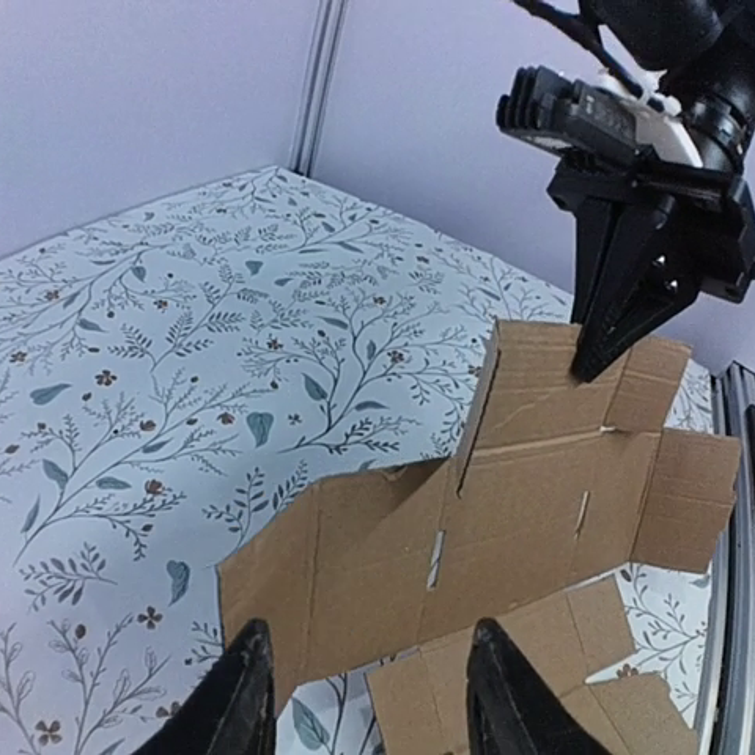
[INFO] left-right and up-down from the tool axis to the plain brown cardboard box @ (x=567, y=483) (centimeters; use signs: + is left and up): (-9.9, -7.5)
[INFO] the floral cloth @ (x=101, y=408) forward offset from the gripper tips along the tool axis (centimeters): 24.0
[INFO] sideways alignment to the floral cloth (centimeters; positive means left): +19.2
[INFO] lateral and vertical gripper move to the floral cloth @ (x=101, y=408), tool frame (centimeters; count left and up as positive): (+19.2, -8.3)
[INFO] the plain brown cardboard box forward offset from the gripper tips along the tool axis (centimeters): 14.9
